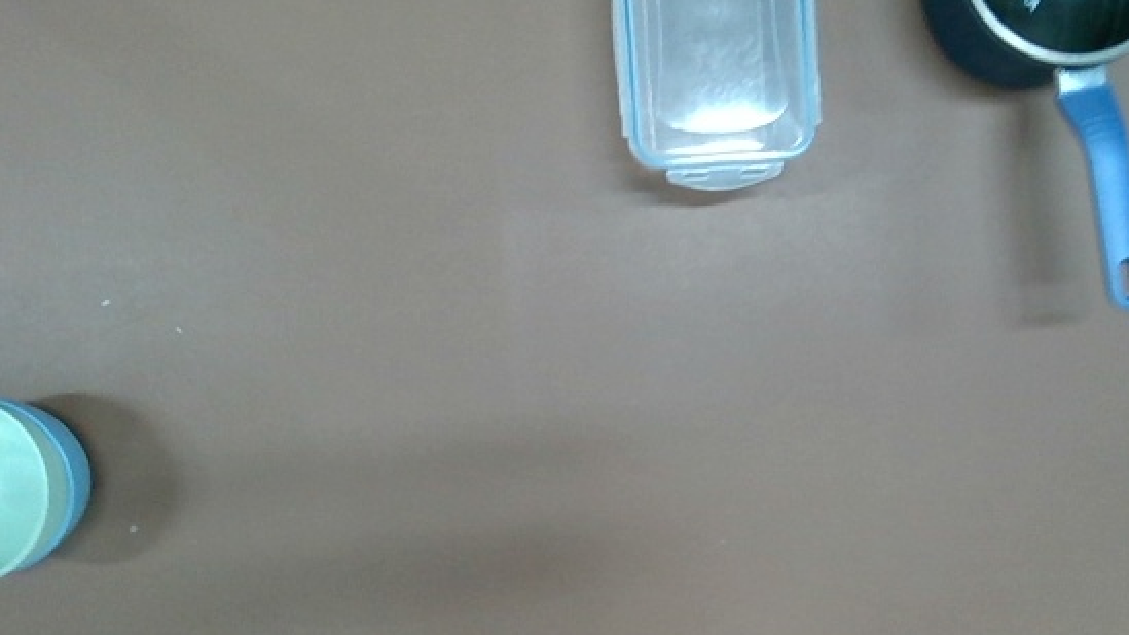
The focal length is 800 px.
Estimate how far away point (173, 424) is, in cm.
62.9
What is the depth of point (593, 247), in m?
0.63
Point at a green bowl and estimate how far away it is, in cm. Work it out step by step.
Pixel: (17, 490)
Edges: (46, 412), (46, 555)
Size in pixels = 555 − 412 = 143 px
Real size ≈ 10.6 cm
Depth = focal length × real size ÷ size in pixels = 800 × 10.6 ÷ 143 = 59.3 cm
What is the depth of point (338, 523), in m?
0.64
